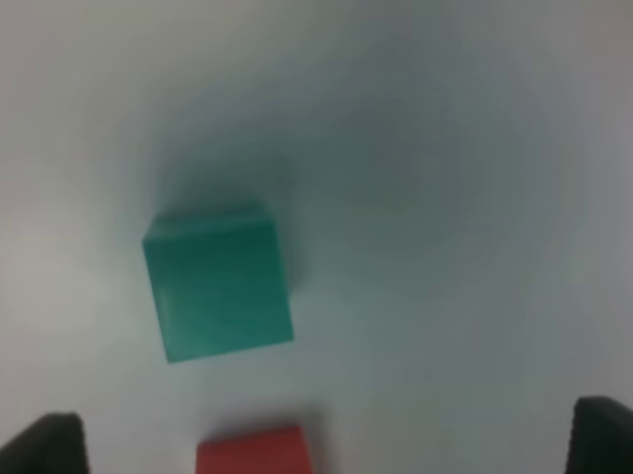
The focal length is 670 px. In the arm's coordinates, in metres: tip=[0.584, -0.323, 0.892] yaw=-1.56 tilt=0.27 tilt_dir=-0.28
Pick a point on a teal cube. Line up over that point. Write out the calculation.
Teal cube: at (215, 274)
Going straight down, the gripper lands at: (274, 324)
Gap right in the picture ≈ -0.018 m
Gap up in the picture ≈ 0.016 m
Picture right, in the arm's axes = (cos(yaw), sin(yaw)) = (cos(-1.56), sin(-1.56)) = (0.011, -1.000)
Picture up, in the arm's axes = (-sin(yaw), cos(yaw)) = (1.000, 0.011)
Move = gap right * picture right + gap up * picture up = -0.018 * (0.011, -1.000) + 0.016 * (1.000, 0.011) = (0.016, 0.018) m
Goal = tip + move = (0.584, -0.323) + (0.016, 0.018) = (0.600, -0.305) m
Distance to move = sqrt(0.016^2 + 0.018^2) = 0.024 m
Lined up to begin with (within 0.02 m)? 0.024 >= 0.02, so no
